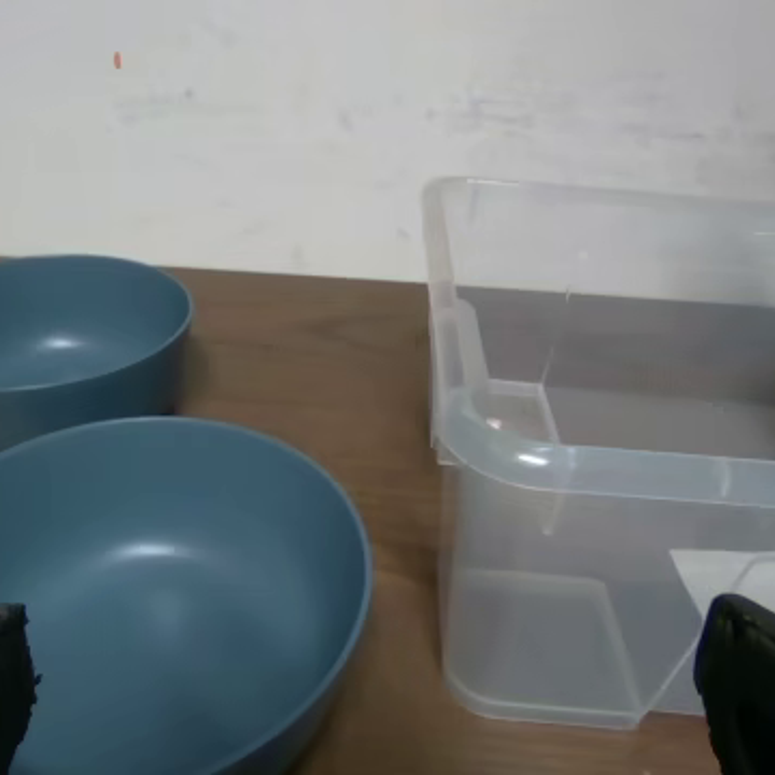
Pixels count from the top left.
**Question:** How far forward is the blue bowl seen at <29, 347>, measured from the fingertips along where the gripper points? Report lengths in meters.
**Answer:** 0.355 meters.

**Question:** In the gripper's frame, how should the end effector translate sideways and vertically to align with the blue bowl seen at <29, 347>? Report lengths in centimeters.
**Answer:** Left by 21.4 centimeters / down by 10.6 centimeters.

